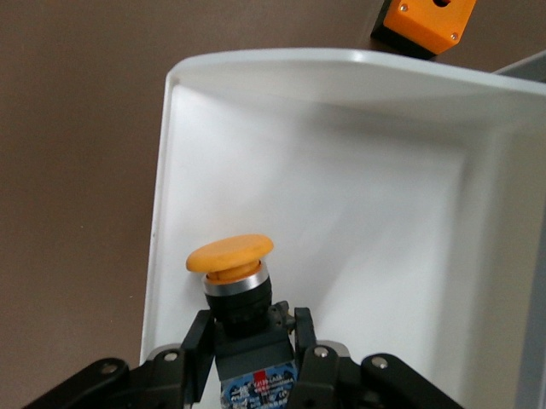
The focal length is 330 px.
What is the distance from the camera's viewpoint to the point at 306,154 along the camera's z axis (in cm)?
17.5

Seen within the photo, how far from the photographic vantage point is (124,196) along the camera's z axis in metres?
0.367

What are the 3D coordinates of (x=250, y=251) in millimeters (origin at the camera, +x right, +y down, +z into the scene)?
(-10, 19, 140)

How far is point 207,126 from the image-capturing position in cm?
16.0

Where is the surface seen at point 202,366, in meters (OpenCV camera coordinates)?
(-0.029, 0.064, 0.131)

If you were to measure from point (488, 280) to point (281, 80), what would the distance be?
0.159 meters

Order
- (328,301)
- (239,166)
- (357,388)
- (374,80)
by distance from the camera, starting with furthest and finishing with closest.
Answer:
(328,301) → (239,166) → (374,80) → (357,388)

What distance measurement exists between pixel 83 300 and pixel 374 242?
0.337 metres

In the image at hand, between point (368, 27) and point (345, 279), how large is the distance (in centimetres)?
33.4

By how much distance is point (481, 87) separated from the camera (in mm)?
124

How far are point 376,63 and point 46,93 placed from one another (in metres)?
0.366

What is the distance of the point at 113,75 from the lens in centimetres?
35.4

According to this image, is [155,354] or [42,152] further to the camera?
[42,152]

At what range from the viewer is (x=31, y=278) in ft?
1.179

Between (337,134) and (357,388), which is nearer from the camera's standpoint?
(357,388)

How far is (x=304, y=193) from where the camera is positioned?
7.14 inches

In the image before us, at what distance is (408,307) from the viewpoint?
0.655ft

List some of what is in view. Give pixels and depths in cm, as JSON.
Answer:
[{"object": "button", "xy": [231, 273], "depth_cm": 14.0}]
